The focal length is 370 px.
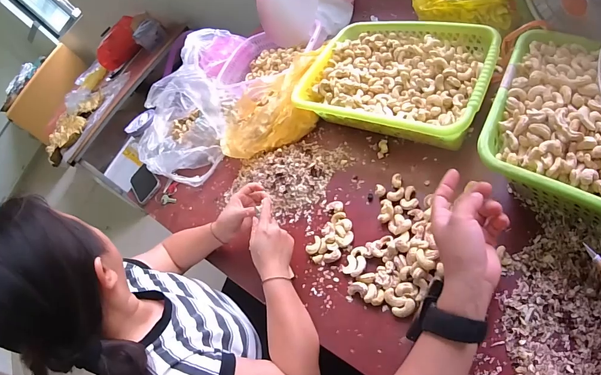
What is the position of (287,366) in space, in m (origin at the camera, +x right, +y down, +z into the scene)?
(-0.012, 0.223, 0.422)

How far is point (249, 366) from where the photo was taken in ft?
1.38

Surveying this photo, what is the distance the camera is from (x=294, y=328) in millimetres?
438

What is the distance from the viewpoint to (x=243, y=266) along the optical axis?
0.60 meters

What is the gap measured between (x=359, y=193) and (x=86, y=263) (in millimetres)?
388

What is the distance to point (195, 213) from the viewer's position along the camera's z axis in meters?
0.74

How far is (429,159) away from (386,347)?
0.28m

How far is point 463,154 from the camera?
0.51m

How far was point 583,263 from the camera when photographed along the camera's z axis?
1.020 feet

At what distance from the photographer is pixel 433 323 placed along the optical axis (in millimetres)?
304

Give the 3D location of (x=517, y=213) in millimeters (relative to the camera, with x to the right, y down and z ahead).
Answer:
(279, 27, 410)

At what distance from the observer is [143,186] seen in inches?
37.49

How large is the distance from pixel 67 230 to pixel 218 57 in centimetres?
72.6

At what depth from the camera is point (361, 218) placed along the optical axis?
1.711ft

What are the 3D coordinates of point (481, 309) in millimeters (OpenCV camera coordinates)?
(167, 106, 292)
